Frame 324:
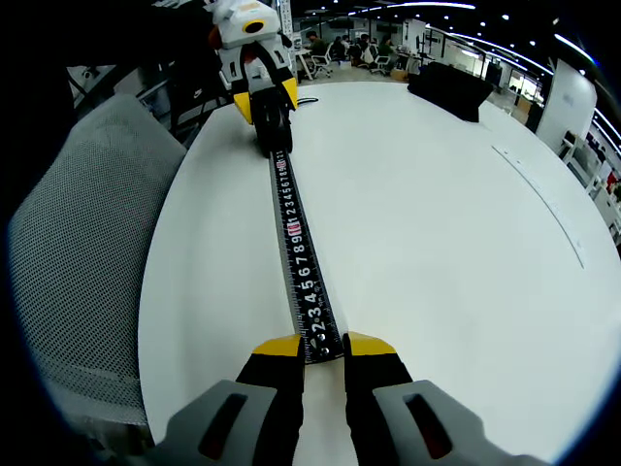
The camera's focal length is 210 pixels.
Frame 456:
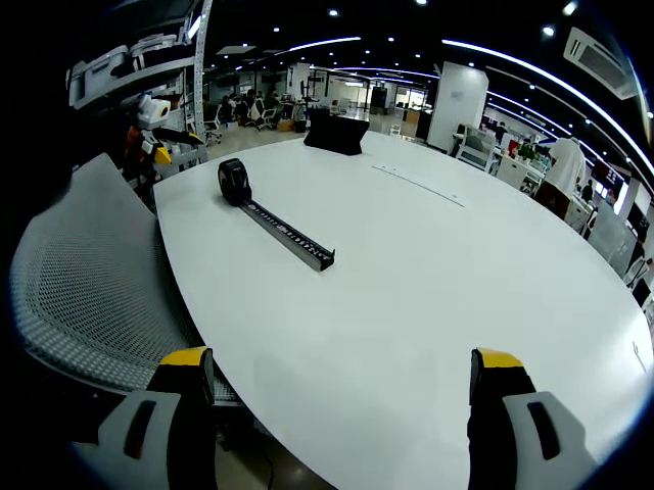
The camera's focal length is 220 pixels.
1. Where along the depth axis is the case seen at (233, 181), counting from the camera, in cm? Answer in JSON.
{"value_cm": 36.5}
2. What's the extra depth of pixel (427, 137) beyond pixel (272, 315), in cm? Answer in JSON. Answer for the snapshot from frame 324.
{"value_cm": 13.9}
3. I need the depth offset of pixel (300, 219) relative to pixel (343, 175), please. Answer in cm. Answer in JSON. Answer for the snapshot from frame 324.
{"value_cm": -5.0}
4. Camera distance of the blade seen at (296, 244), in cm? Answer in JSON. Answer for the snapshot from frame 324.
{"value_cm": 15.8}
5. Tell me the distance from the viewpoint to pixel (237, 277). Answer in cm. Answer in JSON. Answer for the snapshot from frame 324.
{"value_cm": 15.7}
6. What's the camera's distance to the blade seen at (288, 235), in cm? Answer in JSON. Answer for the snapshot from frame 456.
{"value_cm": 31.4}
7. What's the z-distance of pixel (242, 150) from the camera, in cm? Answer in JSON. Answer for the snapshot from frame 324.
{"value_cm": 27.8}
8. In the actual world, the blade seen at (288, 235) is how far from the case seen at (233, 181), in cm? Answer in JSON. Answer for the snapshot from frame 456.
{"value_cm": 17.3}
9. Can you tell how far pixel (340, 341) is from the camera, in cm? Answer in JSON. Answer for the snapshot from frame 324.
{"value_cm": 11.0}
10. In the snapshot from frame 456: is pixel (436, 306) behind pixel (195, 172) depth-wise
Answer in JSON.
{"value": false}
